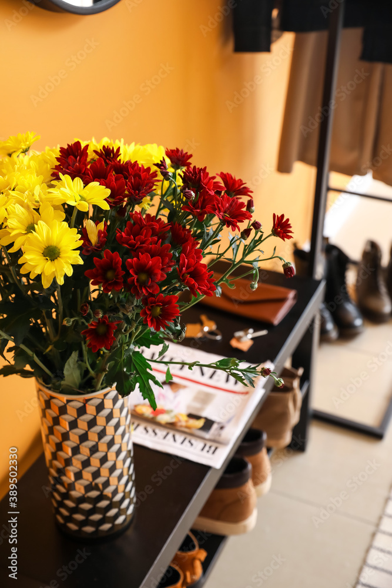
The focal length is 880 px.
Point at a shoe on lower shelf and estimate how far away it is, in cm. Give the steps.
Pixel: (230, 502)
Edges: (217, 534), (247, 461)
Size in pixels = √((247 − 217)² + (534 − 461)²) = 79 px
Physical size ≈ 15.1 cm
Distance = focal length × physical size ÷ size in pixels = 880 × 15.1 ÷ 79 = 168.2 cm
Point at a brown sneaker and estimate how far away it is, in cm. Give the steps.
Pixel: (281, 410)
Edges: (270, 446), (294, 369)
Size in pixels = √((294 − 270)² + (446 − 369)²) = 81 px
Physical size ≈ 17.6 cm
Distance = focal length × physical size ÷ size in pixels = 880 × 17.6 ÷ 81 = 191.2 cm
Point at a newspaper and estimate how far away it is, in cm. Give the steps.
Pixel: (193, 407)
Edges: (131, 413), (259, 400)
Size in pixels = √((259 − 131)² + (413 − 400)²) = 129 px
Physical size ≈ 22.9 cm
Distance = focal length × physical size ÷ size in pixels = 880 × 22.9 ÷ 129 = 156.2 cm
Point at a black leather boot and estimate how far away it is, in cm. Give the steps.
Pixel: (340, 294)
Edges: (329, 243), (349, 336)
Size in pixels = √((349 − 329)² + (336 − 243)²) = 95 px
Physical size ≈ 28.1 cm
Distance = focal length × physical size ÷ size in pixels = 880 × 28.1 ÷ 95 = 260.3 cm
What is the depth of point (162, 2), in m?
1.619
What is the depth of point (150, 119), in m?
1.673
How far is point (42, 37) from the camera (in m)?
1.377
